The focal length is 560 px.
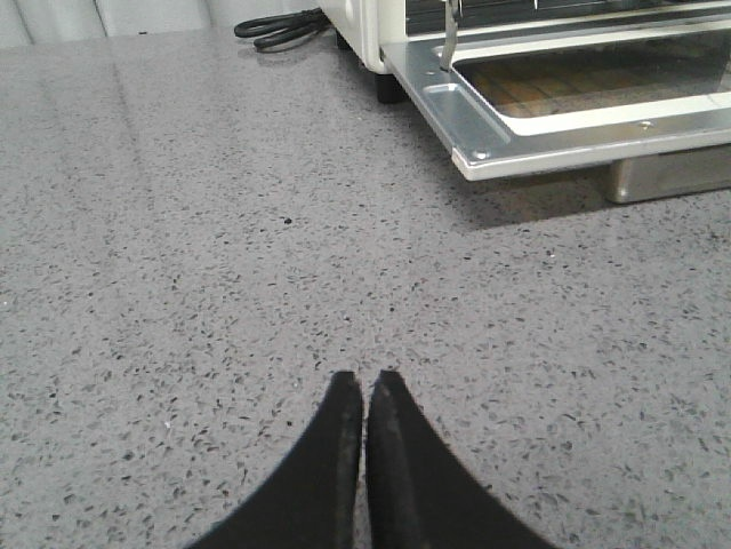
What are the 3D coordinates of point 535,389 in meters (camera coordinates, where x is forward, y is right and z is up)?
(0.174, 0.052, -0.042)

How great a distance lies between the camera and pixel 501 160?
0.225 metres

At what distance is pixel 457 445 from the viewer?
15.9 cm

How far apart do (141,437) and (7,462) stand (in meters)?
0.038

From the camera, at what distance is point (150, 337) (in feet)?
0.666

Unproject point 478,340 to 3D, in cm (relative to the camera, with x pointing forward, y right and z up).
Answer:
(19.2, 3.8, -3.0)

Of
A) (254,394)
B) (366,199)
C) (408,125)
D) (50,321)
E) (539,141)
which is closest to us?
(254,394)

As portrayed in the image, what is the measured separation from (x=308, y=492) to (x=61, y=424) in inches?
5.34

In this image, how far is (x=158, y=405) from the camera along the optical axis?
0.178m

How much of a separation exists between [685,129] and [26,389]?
27.0cm

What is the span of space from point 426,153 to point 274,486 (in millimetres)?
259

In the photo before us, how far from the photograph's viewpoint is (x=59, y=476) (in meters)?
0.159

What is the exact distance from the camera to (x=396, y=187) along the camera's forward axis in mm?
284

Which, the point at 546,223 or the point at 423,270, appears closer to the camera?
the point at 423,270

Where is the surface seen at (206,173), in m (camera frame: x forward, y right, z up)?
(0.311, -0.088, 0.043)

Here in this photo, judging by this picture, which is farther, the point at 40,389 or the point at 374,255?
the point at 374,255

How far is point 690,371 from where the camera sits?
0.577 ft

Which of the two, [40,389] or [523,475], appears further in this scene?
[40,389]

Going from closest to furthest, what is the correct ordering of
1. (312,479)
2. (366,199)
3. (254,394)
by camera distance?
1. (312,479)
2. (254,394)
3. (366,199)

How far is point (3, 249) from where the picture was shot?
0.846 ft

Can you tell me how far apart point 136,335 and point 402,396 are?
138 millimetres

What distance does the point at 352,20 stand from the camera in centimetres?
36.3
